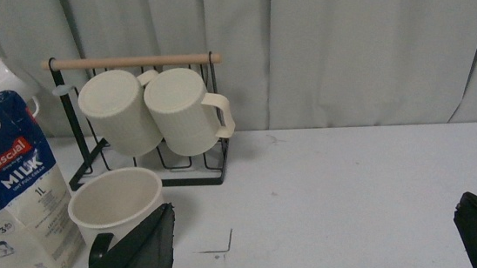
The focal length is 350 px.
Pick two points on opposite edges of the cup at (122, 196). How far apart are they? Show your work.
Real span ~ 9.3 cm
Edge pixels: (79, 229), (154, 173)
Apparent span = sqrt((154 - 79)**2 + (229 - 173)**2) = 94 px
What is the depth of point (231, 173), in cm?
53.2
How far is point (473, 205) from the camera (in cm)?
9.2
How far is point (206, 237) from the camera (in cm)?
42.4
